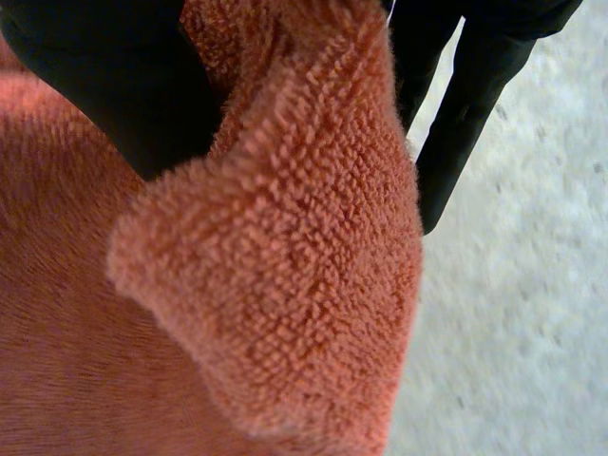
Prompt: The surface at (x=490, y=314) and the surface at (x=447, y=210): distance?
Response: 15.1cm.

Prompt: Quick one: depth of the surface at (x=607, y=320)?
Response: 50.1cm.

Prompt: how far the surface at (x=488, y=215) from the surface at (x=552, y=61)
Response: 34.0cm.

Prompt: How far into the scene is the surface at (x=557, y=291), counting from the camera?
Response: 50.7cm.

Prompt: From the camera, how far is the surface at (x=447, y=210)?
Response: 53.2cm.

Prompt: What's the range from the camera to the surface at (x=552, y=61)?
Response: 64.7cm.

